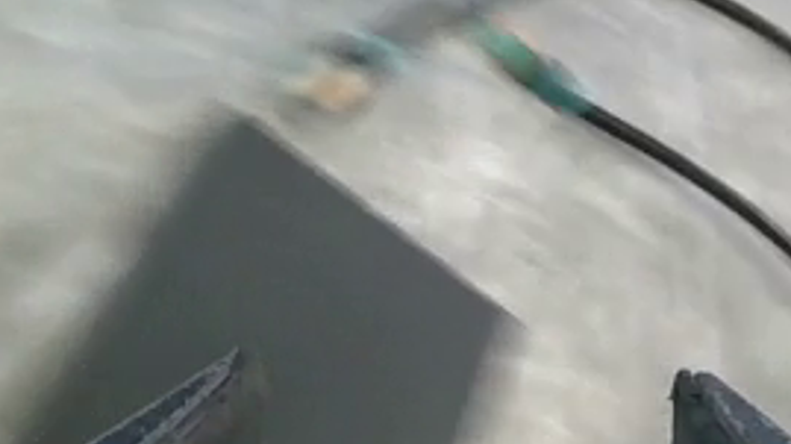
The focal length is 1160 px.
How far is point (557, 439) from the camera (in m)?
0.35
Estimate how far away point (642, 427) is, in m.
0.38
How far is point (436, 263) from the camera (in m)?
0.31
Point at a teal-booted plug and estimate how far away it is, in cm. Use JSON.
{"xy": [545, 77], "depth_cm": 40.6}
